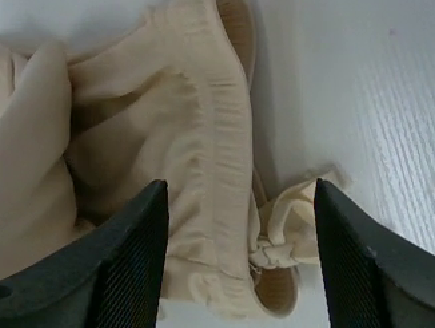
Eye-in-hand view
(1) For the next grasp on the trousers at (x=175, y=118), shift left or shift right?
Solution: left
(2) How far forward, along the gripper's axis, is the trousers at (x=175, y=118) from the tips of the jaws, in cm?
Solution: 10.7 cm
